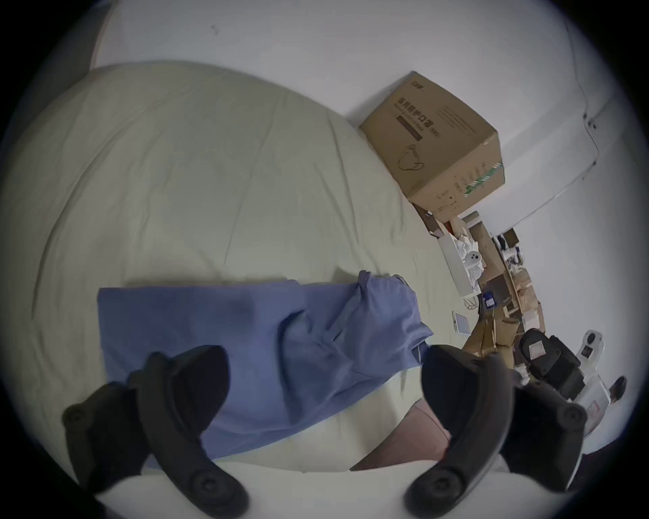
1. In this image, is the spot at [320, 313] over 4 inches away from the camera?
yep
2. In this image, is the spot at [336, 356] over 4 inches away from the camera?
yep
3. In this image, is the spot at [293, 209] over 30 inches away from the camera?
nope
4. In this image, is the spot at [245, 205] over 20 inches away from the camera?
nope
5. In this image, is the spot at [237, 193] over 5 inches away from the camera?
yep
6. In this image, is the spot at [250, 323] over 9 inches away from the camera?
nope
